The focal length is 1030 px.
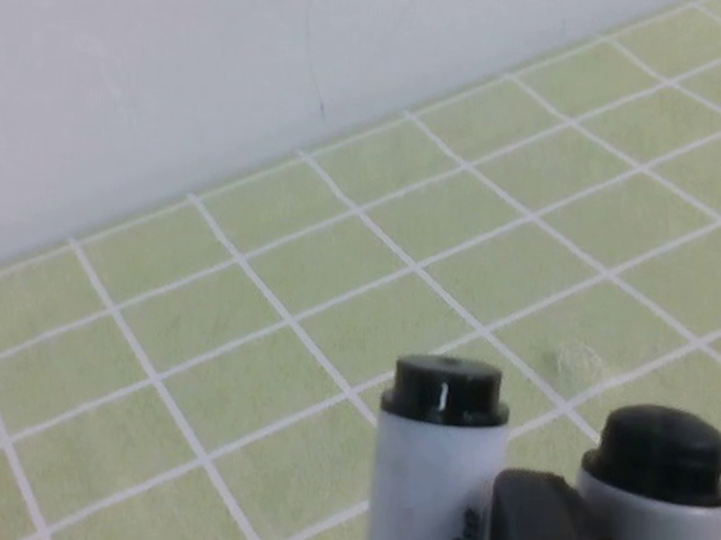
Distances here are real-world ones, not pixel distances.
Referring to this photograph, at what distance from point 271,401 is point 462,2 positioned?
0.198 meters

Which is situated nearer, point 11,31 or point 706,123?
point 11,31

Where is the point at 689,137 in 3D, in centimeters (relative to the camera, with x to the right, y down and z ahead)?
(12.1, -4.9, 39.8)

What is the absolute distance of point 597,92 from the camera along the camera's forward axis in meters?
0.429

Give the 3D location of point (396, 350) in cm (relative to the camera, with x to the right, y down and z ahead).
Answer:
(1.1, 2.5, 32.4)

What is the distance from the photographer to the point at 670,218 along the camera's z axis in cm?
36.1

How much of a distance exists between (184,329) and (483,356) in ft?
0.325

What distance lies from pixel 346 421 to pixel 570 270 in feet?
0.314

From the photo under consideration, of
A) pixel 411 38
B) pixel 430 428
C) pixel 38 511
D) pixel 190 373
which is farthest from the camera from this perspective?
pixel 411 38

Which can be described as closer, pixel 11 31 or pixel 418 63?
pixel 11 31

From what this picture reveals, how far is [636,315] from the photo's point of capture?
32.6cm

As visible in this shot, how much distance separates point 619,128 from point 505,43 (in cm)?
6.9

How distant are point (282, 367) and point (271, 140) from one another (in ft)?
0.409

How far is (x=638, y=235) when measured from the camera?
1.169 ft

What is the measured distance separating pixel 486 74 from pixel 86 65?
0.175 m

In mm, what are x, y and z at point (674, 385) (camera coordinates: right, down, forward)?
(89, 33, 302)

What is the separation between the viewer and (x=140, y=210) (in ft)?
1.308

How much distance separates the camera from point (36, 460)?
0.988 feet

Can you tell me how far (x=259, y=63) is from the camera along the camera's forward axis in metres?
0.393

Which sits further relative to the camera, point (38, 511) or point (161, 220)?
point (161, 220)

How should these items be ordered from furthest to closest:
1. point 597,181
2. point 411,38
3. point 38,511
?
point 411,38
point 597,181
point 38,511

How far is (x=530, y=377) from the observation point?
0.309 meters

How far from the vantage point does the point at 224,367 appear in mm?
325
